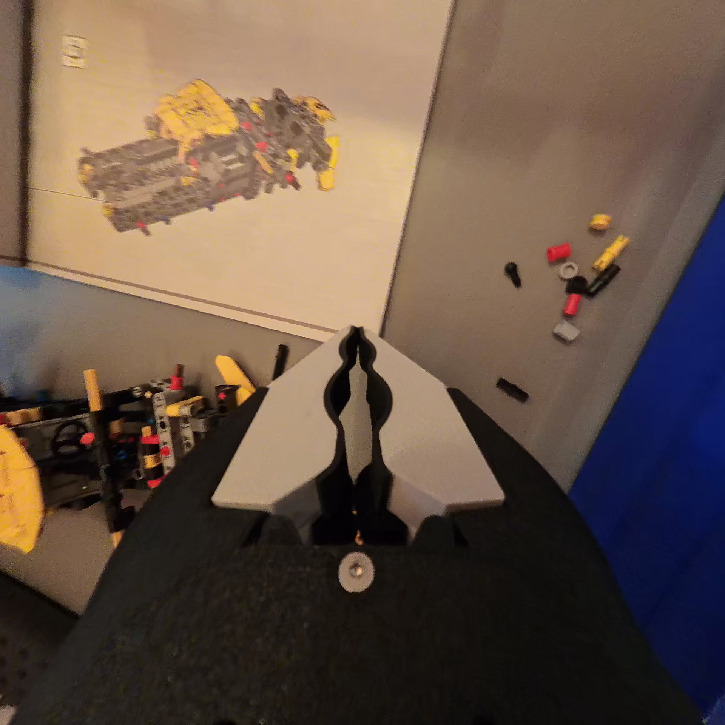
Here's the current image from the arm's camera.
Compare the depth of point (223, 178) and point (580, 155); which is closer to the camera?
point (580, 155)
Point (499, 246): more than 300mm from the lens or not? Reply YES or NO.
NO
Tell which is farther away: point (464, 606) or point (135, 478).
point (135, 478)
Which of point (335, 476) and point (602, 178) is at the greater distance from the camera?
point (602, 178)
